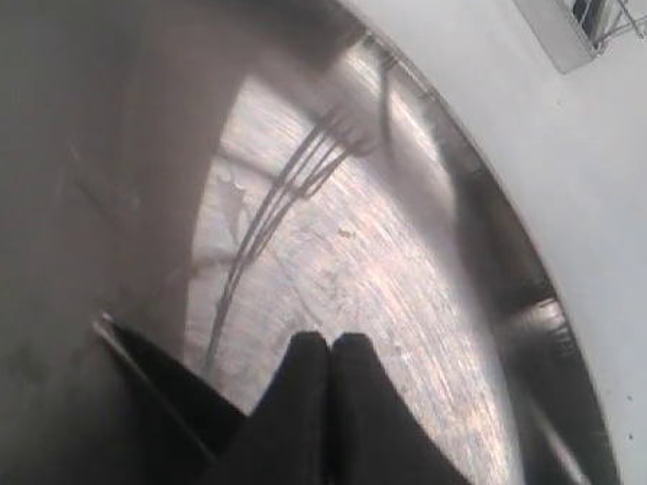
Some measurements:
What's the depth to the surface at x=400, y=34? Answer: 20.0cm
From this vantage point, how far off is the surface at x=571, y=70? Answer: 27.6cm
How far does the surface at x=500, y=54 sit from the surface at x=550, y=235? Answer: 6.3cm
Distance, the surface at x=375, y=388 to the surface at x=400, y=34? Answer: 13.0cm
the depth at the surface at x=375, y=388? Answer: 9.7cm
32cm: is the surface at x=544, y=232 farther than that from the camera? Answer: no
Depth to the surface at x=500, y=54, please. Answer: 24.0cm
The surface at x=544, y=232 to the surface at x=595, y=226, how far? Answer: 3.9cm
